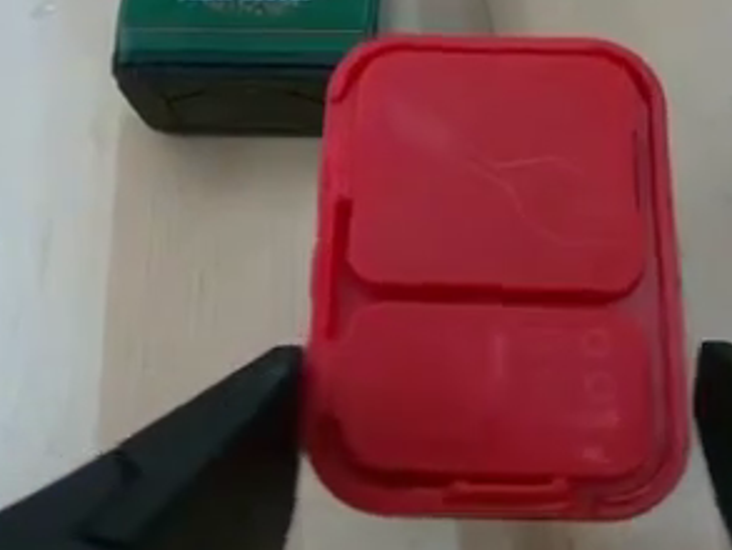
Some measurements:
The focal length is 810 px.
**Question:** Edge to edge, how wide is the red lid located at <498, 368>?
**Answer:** About 0.05m

